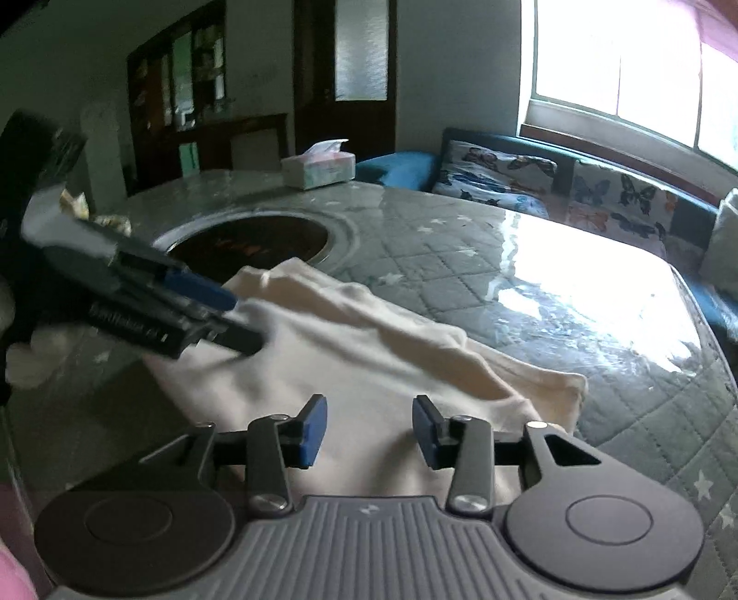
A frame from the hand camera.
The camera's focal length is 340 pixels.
Prompt: Depth estimate for the spot at pixel (589, 111), please.
Response: Roughly 1.76 m.

Prompt: How far from the camera would you say the spot at pixel (270, 480) is?
Response: Looks like 0.06 m.

Prompt: What's the camera's distance to the spot at pixel (486, 127)?
Response: About 1.68 m from the camera.

